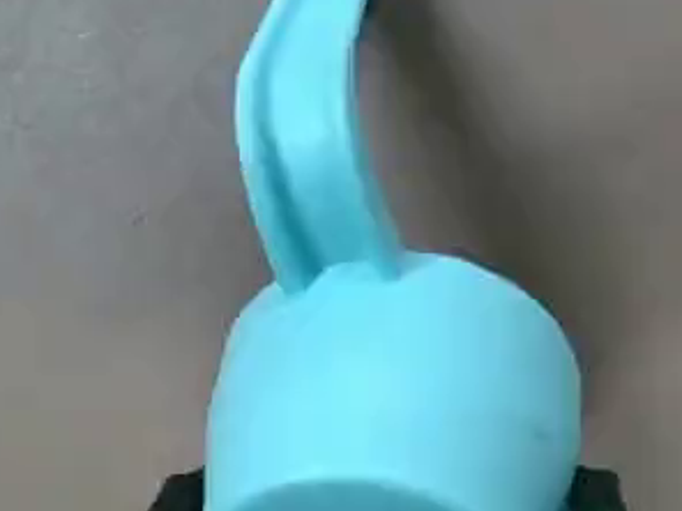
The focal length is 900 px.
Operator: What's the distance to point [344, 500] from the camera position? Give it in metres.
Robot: 0.120 m
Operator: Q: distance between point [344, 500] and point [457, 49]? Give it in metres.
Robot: 0.112 m
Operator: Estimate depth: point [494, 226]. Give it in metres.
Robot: 0.191 m
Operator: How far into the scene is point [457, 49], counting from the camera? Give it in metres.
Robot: 0.196 m
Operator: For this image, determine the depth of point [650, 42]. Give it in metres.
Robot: 0.187 m
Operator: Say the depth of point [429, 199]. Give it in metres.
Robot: 0.194 m
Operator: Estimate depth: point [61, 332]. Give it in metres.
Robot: 0.210 m
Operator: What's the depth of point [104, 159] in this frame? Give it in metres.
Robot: 0.211 m
